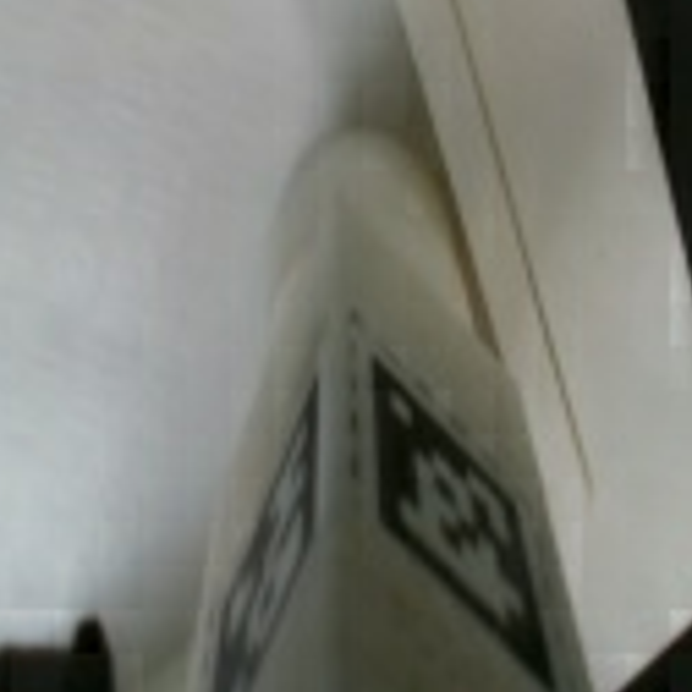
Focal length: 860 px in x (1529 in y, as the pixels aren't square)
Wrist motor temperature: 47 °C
Camera-to-point located at <387, 551> range?
About 7 cm.
Give me the difference in range between the spot at pixel <13, 387> and the spot at pixel <480, 584>, the first being farther.
About 7 cm.
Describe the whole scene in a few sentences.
A pale object with a rounded far end runs up the middle of a blurry close-up, and two black-and-white square markers sit on its angled faces. A light grey surface fills the left side, and a pale panel with a thin dark line runs along the right. Dark shapes show at the lower corners and the upper right edge.
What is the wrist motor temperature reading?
47 °C
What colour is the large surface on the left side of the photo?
It is light grey.
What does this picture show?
It shows a blurry close-up of a pale, angled object carrying black-and-white printed markers, between a light grey surface and a pale panel.
